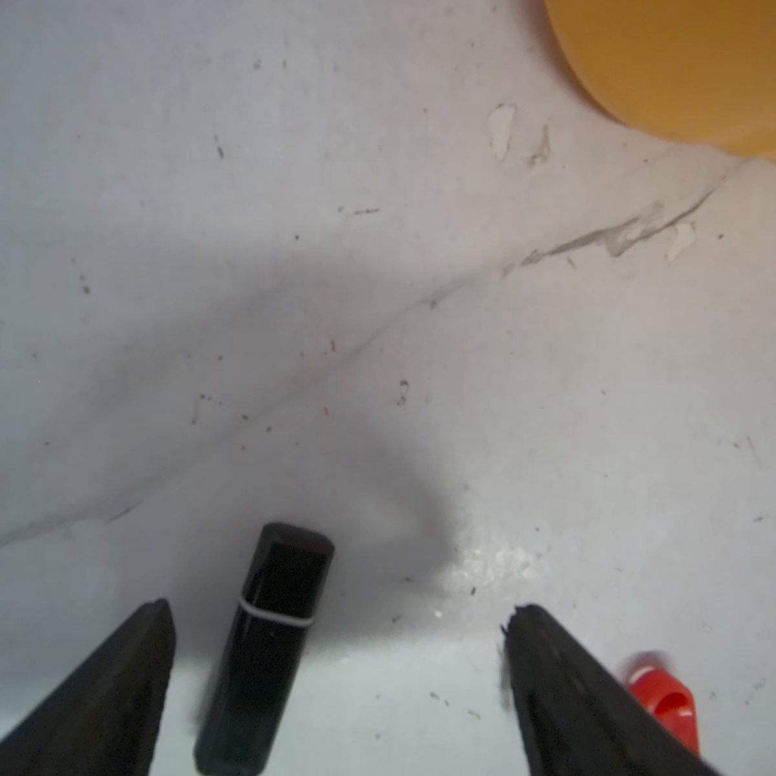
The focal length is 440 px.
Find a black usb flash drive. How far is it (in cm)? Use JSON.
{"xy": [266, 646], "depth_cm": 9.8}
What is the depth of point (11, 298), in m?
0.09
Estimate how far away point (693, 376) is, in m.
0.12
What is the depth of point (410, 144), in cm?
9.9
